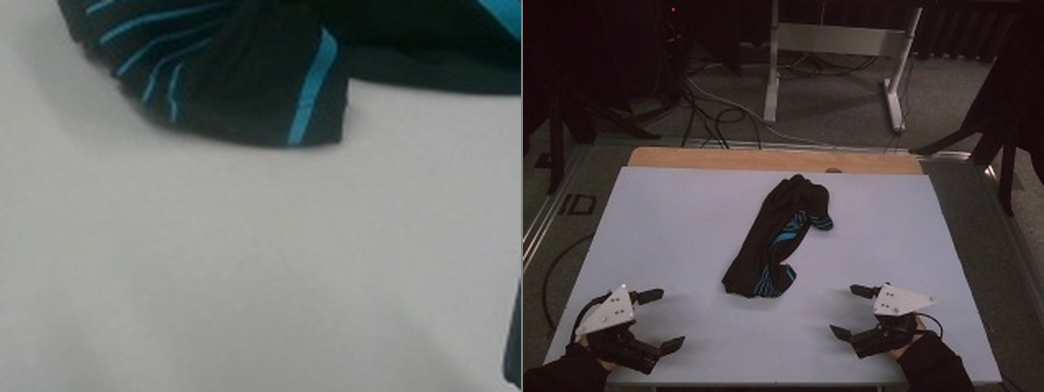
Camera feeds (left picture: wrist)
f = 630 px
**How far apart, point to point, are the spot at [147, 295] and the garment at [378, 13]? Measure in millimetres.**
144 mm

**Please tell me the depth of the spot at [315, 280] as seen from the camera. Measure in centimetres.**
18.2 cm

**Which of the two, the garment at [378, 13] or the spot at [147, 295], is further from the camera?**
the garment at [378, 13]

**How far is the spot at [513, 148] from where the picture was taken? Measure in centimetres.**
23.3 cm

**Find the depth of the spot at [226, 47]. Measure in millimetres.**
220 mm

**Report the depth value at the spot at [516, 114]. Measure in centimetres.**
24.8 cm

